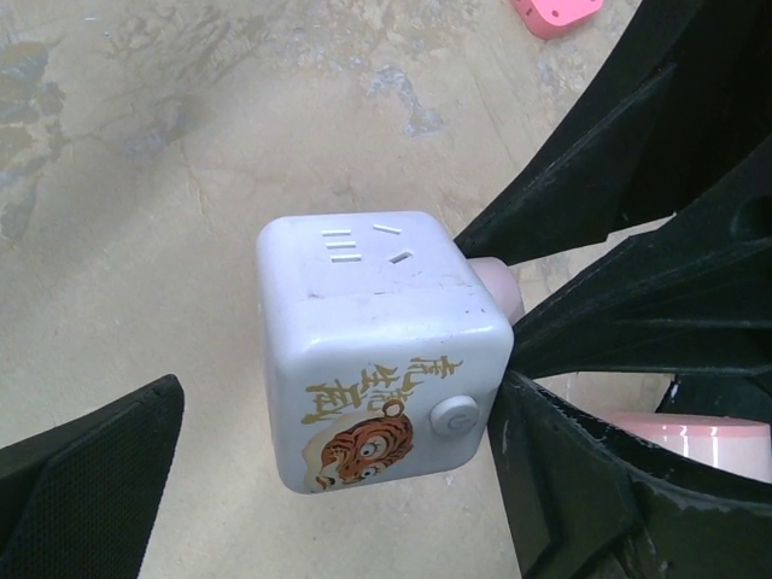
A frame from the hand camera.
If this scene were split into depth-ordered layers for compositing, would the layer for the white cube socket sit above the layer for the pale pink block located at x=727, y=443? yes
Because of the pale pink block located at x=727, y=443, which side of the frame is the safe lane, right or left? left
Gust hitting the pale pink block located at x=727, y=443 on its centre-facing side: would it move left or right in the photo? right
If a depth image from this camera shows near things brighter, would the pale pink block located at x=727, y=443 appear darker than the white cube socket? yes
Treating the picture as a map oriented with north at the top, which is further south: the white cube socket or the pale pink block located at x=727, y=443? the pale pink block
